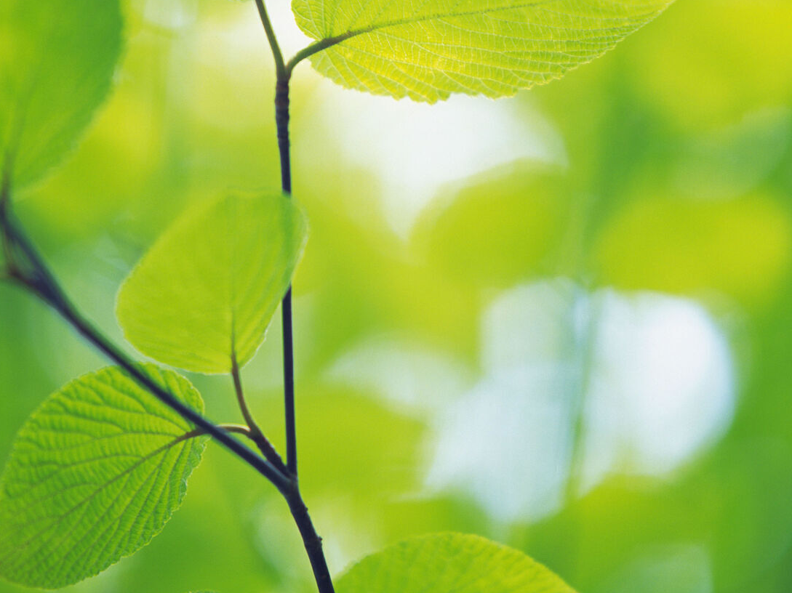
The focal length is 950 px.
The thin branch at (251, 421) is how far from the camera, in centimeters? Approx. 17.2 cm
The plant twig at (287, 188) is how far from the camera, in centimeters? Approx. 16.7 cm
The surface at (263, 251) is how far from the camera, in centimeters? Approx. 15.4 cm
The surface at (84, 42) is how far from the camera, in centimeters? Approx. 17.6 cm
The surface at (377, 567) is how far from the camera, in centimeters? Approx. 19.2 cm
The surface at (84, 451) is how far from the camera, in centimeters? Approx. 17.2 cm
